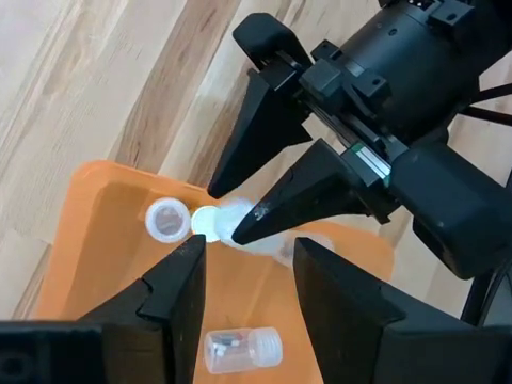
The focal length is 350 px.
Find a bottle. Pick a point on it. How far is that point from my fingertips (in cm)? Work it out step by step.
Where the fingertips would meet: pixel (255, 255), depth ≈ 11.0 cm
Bottle: pixel (243, 350), depth ≈ 29.7 cm
Ahead = object depth - fingertip depth = 29.7 - 11.0 = 18.7 cm
Right of the fingertips ≈ 0.8 cm
Down from the fingertips ≈ 11.5 cm
Distance = √(ahead² + right² + down²) = √(18.7² + 0.8² + 11.5²) = 22.0 cm
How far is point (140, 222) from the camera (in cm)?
30.1
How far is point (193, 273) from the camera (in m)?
0.082
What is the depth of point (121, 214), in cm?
29.7
